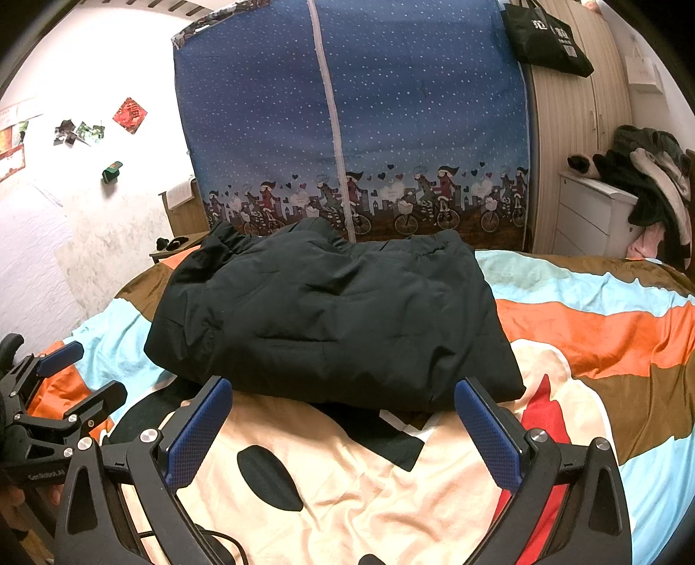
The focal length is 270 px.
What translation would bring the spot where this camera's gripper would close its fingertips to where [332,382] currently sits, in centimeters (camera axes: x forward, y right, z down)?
(12.6, -1.2, 4.2)

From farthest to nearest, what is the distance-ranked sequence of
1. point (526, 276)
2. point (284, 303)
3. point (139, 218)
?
point (139, 218) → point (526, 276) → point (284, 303)

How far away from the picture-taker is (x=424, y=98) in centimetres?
72.8

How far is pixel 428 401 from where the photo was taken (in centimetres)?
24.0

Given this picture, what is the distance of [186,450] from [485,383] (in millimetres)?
251

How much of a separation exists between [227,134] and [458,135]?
958mm

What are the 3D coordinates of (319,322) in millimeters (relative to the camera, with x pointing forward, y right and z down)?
(272, -24, 20)

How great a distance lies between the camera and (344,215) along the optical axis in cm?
103.0

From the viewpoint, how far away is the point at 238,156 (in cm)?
98.3

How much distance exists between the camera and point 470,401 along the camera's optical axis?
92 millimetres

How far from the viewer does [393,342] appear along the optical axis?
25.5cm

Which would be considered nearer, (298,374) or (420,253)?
(298,374)

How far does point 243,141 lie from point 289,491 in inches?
47.10

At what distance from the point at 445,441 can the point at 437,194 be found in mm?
920

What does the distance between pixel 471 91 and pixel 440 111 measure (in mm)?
169

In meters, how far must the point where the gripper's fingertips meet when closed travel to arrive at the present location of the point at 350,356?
0.124

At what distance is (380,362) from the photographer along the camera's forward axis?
247 mm

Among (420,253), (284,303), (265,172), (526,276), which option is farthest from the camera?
(265,172)

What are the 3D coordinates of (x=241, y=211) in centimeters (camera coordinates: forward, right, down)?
(115.1, -48.0, -43.1)

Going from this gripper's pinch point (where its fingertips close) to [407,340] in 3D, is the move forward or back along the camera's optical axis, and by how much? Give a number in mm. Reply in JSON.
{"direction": "forward", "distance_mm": 127}

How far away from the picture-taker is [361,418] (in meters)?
0.280

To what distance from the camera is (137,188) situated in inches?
64.24

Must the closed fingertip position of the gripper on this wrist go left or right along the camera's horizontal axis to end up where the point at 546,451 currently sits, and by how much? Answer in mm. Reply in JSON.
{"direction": "right", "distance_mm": 59}

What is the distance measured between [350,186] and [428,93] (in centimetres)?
48.6

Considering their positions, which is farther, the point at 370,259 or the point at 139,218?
the point at 139,218

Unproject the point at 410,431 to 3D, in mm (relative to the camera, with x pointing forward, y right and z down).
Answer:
(246, 70, 133)

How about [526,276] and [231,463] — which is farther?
[526,276]
